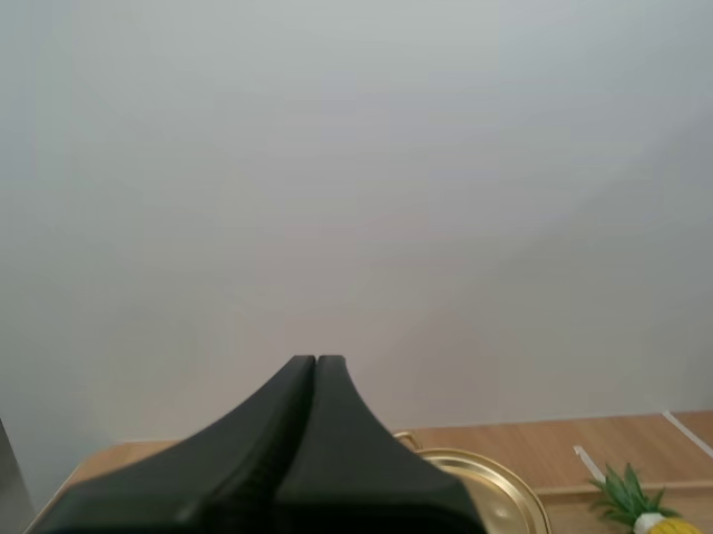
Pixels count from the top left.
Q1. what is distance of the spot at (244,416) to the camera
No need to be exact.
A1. Roughly 0.08 m

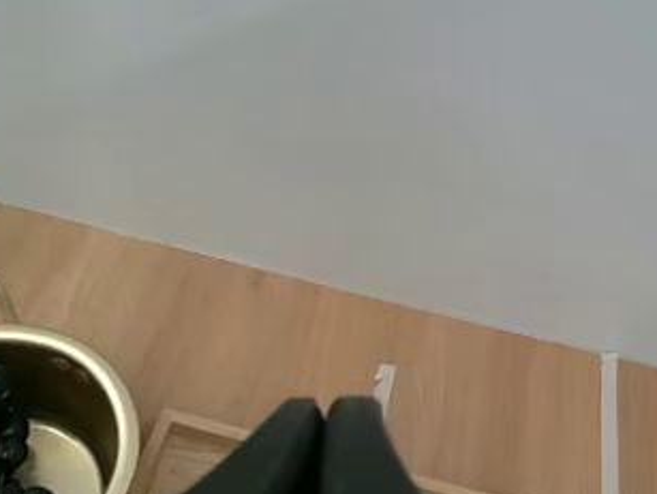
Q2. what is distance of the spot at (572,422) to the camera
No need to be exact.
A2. Roughly 0.58 m

